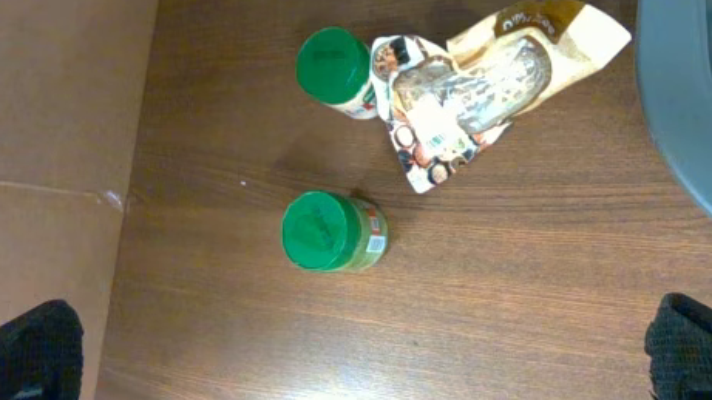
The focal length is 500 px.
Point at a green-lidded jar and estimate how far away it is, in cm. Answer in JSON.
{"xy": [334, 226], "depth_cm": 41.0}
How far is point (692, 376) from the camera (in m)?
0.08
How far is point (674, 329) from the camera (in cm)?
8.7
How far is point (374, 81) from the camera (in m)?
0.46
